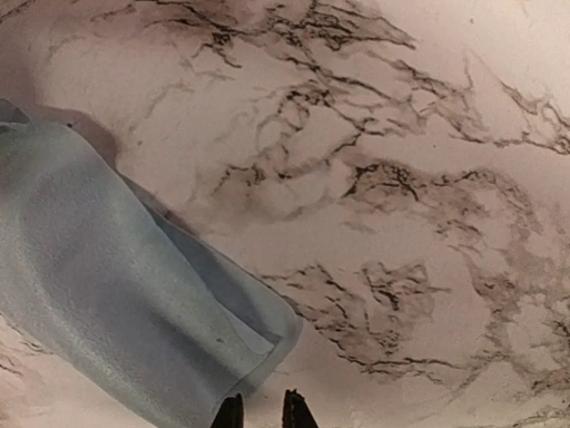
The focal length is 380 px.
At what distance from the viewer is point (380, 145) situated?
123 millimetres

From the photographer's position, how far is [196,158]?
0.116 metres

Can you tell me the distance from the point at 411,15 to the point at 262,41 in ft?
0.185

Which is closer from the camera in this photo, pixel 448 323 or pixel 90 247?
pixel 90 247

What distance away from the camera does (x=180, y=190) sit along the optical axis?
11.6cm

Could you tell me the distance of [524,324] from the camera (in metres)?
0.138

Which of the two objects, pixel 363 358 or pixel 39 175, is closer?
pixel 39 175

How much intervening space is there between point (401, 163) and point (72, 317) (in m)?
0.118

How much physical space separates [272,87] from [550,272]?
136 millimetres

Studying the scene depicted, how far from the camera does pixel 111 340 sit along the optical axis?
0.109m

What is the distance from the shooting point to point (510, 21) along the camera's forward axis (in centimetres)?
12.9

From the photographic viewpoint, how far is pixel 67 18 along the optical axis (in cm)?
10.6

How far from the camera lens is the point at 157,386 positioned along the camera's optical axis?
11.3 centimetres

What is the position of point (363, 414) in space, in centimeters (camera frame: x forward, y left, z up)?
(12.9, -3.0, -7.5)

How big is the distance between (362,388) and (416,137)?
0.297 ft

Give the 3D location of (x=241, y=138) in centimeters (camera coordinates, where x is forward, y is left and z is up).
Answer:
(11.7, 1.3, 2.3)

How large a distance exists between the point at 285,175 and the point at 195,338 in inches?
2.35

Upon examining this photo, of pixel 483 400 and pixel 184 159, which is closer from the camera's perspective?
pixel 184 159

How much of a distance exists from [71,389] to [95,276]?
4.7 centimetres

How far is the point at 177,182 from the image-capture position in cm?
11.5

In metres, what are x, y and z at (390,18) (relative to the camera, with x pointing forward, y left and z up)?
(0.121, -0.038, 0.069)
